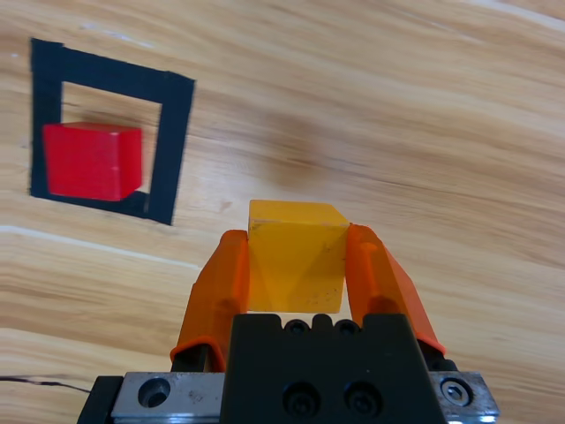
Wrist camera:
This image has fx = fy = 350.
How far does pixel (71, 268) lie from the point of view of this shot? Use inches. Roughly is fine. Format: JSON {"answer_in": 10}
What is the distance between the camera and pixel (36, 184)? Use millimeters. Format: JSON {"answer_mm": 241}
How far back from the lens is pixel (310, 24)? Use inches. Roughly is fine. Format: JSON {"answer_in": 8}
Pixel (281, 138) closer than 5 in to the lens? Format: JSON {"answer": false}
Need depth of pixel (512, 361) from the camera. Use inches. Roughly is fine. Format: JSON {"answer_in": 12}
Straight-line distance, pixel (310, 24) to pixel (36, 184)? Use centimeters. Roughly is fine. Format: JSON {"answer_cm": 21}
